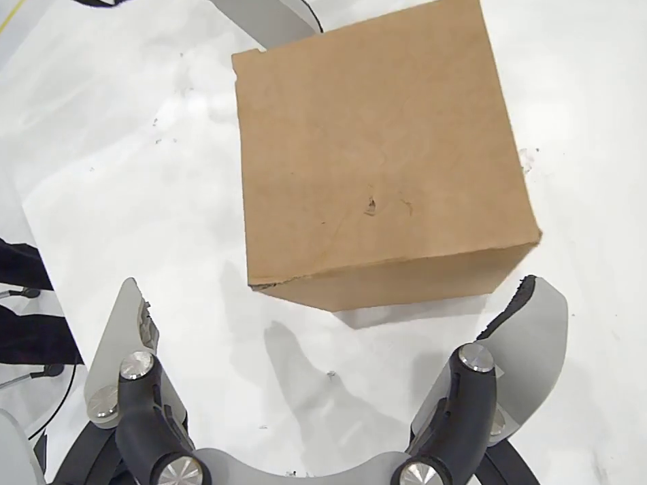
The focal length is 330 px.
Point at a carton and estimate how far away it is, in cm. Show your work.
Pixel: (374, 169)
Edges: (243, 203), (512, 130)
Apparent size = √((512 - 243)² + (203 - 130)²) = 279 px
Actual size ≈ 7.8 cm
Distance from the camera = focal length × actual size / apparent size = 330 × 7.8 / 279 = 9.2 cm
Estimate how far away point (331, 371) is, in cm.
17.2
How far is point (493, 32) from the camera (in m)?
0.181
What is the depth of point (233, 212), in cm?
22.1
